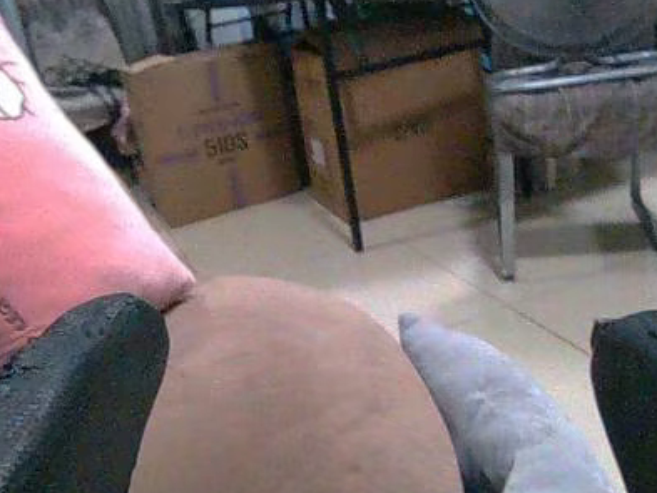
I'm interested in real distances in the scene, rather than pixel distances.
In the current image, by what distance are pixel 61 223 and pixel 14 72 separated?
0.19 metres

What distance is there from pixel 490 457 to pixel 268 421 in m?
0.19

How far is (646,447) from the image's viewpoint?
8.5cm

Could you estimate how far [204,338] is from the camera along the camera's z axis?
2.321 feet

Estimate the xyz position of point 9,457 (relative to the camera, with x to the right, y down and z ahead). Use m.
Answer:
(-0.029, 0.019, 0.061)

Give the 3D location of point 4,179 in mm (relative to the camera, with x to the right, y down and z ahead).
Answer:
(-323, -66, 680)

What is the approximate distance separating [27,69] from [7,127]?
11.0cm

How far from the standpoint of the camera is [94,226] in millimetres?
734

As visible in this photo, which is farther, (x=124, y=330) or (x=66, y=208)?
(x=66, y=208)

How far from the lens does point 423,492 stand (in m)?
0.50

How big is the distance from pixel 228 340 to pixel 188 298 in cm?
15.4

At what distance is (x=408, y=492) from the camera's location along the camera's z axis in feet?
1.61

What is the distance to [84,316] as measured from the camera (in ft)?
0.29

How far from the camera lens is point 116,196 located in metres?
0.79

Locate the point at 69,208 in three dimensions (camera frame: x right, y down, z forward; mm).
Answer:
(-272, -40, 718)

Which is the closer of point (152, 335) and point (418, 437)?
point (152, 335)

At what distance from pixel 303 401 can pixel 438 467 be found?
0.410 feet

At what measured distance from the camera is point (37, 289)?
26.68 inches

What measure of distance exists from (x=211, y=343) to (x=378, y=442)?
0.749 ft

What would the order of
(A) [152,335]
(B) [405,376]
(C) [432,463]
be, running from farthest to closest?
(B) [405,376] > (C) [432,463] > (A) [152,335]

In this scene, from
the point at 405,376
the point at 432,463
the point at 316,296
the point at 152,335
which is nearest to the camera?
the point at 152,335

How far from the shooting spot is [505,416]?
23.39 inches

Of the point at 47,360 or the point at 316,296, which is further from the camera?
the point at 316,296
